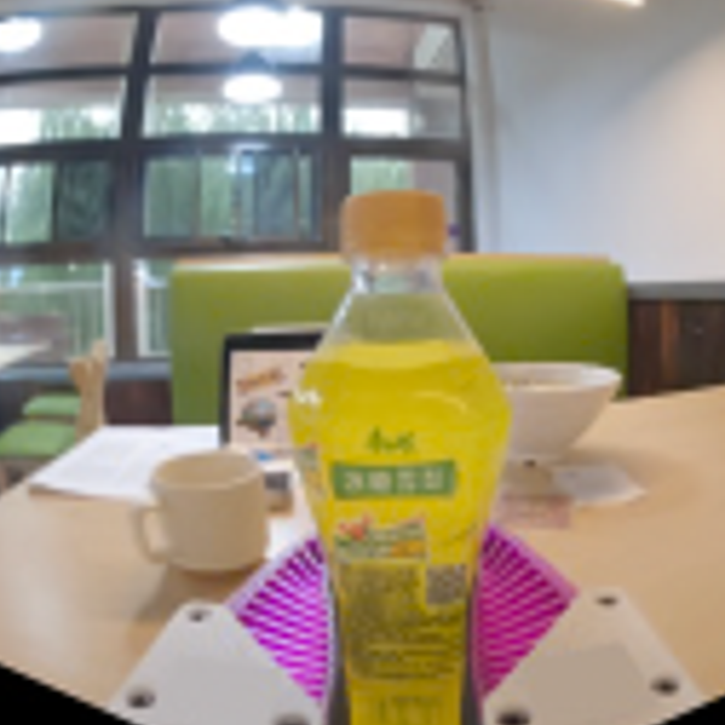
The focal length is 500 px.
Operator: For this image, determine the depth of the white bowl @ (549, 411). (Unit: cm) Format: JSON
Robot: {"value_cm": 48.4}
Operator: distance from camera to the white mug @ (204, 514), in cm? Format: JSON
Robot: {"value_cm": 31.2}
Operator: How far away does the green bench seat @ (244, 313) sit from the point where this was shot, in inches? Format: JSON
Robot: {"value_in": 49.2}
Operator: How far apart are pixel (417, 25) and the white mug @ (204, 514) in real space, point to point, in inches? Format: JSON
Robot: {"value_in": 144.0}
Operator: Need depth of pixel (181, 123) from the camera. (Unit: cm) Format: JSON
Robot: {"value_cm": 273.1}
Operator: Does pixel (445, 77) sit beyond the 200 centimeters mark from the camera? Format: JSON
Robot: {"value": true}
